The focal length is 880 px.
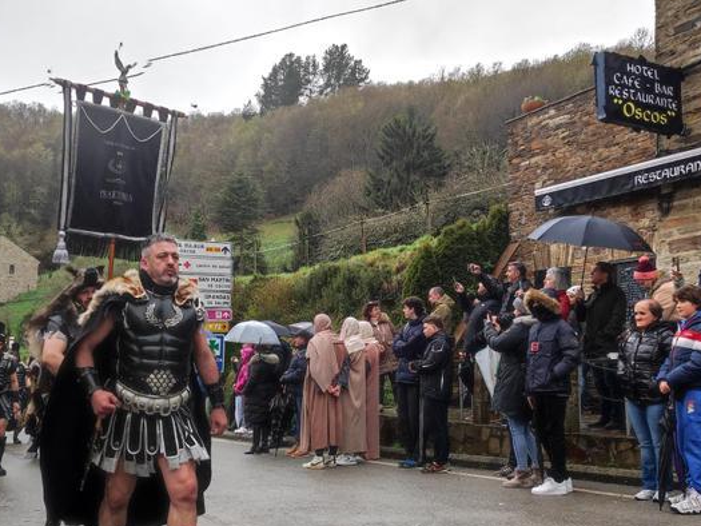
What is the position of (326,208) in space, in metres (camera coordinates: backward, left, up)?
(-44.15, 1.22, 2.73)

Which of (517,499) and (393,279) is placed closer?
(517,499)

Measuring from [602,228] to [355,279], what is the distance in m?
12.8

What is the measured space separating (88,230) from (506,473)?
7.09 meters

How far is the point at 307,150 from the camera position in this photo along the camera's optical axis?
7033 cm

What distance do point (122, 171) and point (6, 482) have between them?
202 inches

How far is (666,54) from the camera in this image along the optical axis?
13801 millimetres

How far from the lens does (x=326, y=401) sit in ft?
39.1

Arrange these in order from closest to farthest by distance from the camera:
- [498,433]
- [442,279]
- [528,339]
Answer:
1. [528,339]
2. [498,433]
3. [442,279]

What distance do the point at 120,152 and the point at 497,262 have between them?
25.8ft

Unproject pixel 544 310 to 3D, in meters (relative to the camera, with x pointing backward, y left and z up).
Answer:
(-8.76, -1.91, -0.47)

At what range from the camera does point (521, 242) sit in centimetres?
1581

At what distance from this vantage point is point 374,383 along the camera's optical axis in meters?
12.3

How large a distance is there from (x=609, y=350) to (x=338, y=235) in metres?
20.4

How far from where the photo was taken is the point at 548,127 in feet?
51.1

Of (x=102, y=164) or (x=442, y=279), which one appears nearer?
(x=102, y=164)

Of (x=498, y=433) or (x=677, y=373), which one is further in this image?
(x=498, y=433)

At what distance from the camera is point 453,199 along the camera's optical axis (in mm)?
26784

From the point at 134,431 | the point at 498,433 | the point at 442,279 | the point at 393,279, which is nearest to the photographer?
the point at 134,431

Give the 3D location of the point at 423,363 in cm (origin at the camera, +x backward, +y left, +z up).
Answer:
(-1061, -88, -122)

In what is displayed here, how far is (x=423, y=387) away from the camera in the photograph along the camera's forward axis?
10.6 meters

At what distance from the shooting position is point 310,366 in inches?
474

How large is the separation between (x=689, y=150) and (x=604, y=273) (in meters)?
3.21
